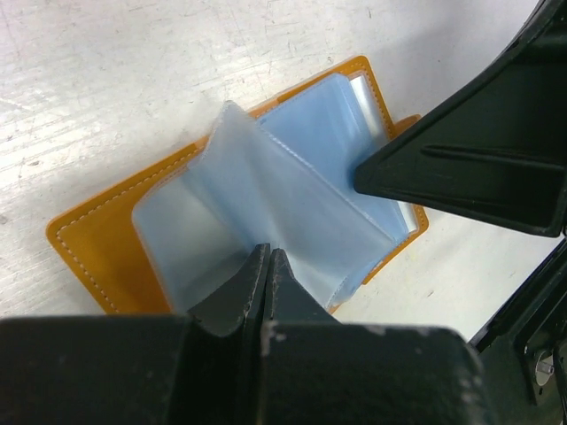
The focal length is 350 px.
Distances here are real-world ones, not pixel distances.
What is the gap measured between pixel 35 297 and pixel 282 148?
10.6 centimetres

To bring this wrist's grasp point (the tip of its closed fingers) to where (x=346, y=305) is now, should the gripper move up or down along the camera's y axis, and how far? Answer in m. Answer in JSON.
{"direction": "down", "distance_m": 0.030}

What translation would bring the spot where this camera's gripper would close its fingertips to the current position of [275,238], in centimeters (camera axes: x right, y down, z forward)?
(0.2, -0.8, 0.1)

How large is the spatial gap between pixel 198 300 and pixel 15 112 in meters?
0.09

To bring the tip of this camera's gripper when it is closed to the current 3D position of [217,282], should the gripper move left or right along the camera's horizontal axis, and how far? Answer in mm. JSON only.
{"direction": "left", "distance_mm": 21}

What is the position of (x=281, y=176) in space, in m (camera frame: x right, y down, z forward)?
(0.000, -0.017, 0.148)

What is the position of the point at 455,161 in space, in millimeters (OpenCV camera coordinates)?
(68, -22, 136)

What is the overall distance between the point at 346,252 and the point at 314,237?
18 millimetres

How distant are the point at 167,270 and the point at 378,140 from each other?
0.409 feet

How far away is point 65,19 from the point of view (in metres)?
0.11

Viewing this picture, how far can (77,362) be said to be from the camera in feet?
0.10

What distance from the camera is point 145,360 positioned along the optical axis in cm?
3.1

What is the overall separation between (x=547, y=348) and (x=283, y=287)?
29.8 cm

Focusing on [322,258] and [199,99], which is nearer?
[199,99]

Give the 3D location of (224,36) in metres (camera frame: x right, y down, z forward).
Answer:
(-0.023, -0.073, 0.141)

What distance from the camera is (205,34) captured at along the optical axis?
137 mm

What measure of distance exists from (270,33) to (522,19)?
0.21 m

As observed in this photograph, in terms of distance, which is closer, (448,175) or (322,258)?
(448,175)

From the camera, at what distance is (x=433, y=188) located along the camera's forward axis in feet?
0.47

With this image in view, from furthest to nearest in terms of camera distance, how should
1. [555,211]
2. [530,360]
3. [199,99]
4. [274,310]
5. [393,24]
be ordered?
[530,360]
[393,24]
[199,99]
[555,211]
[274,310]

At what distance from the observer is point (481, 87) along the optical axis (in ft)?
0.40

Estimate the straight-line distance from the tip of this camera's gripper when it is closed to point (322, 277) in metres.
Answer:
0.03

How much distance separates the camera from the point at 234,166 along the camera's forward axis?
0.459ft

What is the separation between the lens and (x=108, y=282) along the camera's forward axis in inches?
4.94

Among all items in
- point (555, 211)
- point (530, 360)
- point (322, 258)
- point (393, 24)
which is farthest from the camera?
point (530, 360)

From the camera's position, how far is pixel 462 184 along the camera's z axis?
0.449 feet

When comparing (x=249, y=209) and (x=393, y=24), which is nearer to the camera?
(x=249, y=209)
